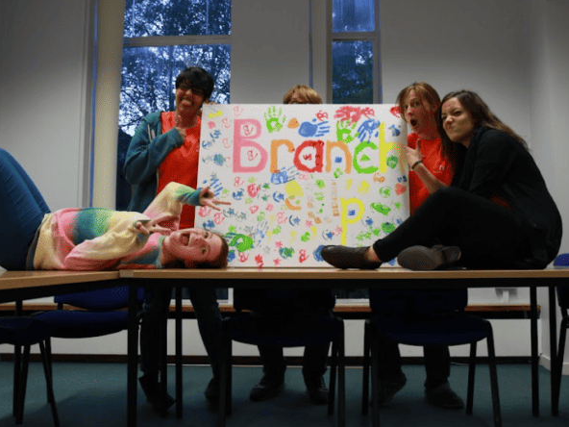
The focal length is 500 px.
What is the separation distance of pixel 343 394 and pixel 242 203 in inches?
37.3

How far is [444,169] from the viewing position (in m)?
2.34

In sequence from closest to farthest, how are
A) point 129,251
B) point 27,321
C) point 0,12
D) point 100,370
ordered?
point 129,251, point 27,321, point 100,370, point 0,12

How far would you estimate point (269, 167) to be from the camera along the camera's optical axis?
2.36 metres

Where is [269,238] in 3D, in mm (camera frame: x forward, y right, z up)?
(2296, -66, -112)

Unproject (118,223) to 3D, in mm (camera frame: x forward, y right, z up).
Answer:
(1864, -600, -36)

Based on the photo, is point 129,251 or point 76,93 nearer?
point 129,251

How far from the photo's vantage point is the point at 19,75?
430 cm

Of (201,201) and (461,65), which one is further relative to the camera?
(461,65)

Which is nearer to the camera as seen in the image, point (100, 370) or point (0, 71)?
point (100, 370)

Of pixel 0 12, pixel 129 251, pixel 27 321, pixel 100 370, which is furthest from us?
pixel 0 12

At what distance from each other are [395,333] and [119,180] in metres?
3.02

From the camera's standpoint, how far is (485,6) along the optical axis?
3870 millimetres

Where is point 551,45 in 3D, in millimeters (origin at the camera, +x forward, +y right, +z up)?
(3456, 1898, 1194)

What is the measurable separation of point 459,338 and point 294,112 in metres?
1.28

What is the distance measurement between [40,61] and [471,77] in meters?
3.51

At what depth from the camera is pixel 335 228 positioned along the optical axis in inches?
90.3

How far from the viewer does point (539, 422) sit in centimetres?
226

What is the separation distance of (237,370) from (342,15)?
2990 millimetres

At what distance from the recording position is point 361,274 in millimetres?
1689

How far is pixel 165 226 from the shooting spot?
1.96 meters

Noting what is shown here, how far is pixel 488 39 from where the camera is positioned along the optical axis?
12.6 ft

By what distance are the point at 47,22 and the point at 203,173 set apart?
2.84 metres
